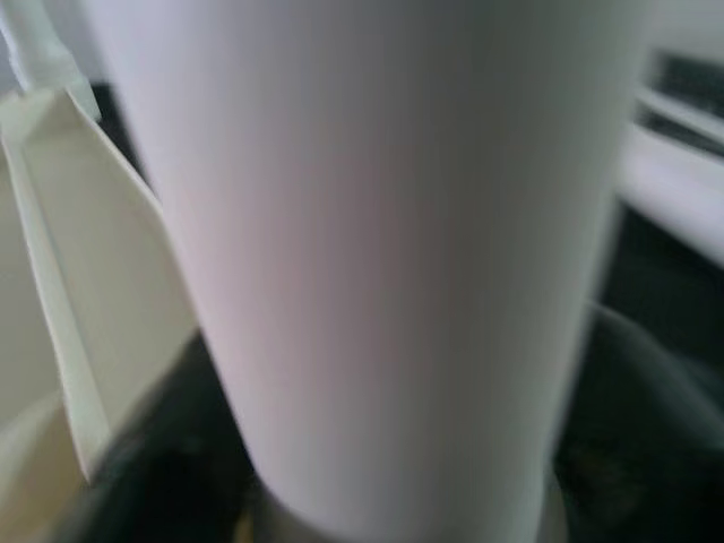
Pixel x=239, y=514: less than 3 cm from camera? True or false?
false
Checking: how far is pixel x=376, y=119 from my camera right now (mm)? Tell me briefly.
Along the camera's viewing axis, pixel x=376, y=119 is 41 mm out.
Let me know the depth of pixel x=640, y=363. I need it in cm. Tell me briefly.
Along the camera's viewing axis, pixel x=640, y=363 is 6.2 cm out.
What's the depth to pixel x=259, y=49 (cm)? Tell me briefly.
Along the camera's viewing axis, pixel x=259, y=49 is 3.9 cm out.
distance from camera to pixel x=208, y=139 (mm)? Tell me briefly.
Pixel x=208, y=139 sits 46 mm from the camera.
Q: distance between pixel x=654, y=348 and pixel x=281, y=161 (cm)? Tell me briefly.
As the crow flies, pixel x=654, y=348 to pixel x=281, y=161 is 5.8 cm.
